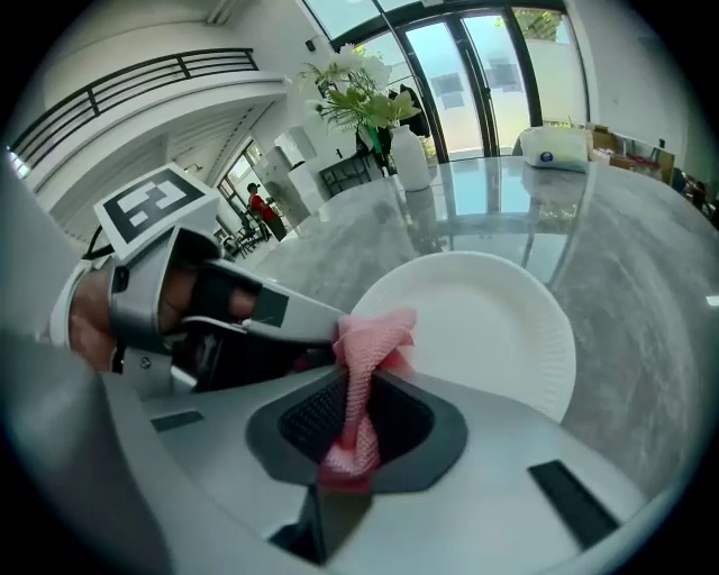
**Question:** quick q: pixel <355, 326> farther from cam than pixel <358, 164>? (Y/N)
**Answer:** N

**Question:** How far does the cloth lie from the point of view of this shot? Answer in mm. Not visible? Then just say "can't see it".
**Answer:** 95 millimetres

